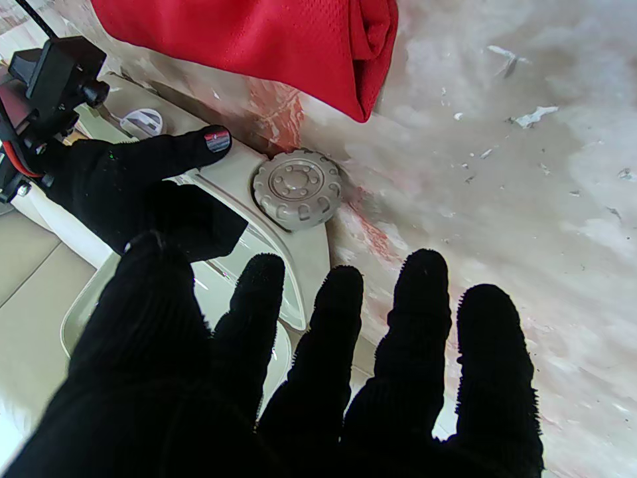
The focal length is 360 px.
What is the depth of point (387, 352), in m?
0.11
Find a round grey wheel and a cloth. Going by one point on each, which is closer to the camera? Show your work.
Round grey wheel: pixel (298, 180), depth: about 22.5 cm
Cloth: pixel (310, 44), depth: about 14.4 cm
Comparison: 14.4 < 22.5
Closer: cloth
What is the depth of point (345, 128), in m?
0.20
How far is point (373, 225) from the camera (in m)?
0.25
